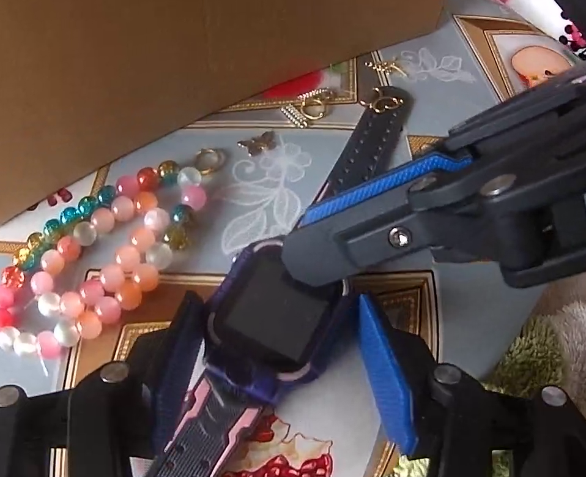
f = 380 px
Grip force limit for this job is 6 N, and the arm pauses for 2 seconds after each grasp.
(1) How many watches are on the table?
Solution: There is one watch on the table.
(2) Let me know the depth of the spot at column 432, row 120. Roughly is fine.
Solution: 182mm
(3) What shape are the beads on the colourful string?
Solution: The beads are round, like little balls.
(4) Range to the spot at column 534, row 330? Roughly is fine.
Solution: 131mm
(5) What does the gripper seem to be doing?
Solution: Picking up a watch
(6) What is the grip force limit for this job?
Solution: 6 N
